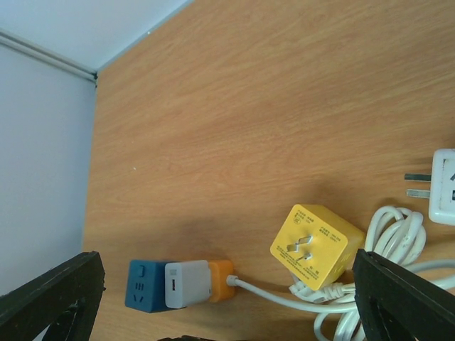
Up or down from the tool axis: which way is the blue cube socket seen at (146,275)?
down
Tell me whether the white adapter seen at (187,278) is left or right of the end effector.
left
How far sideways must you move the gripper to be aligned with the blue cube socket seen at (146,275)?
102 mm left
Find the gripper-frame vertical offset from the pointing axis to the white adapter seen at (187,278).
190 mm down
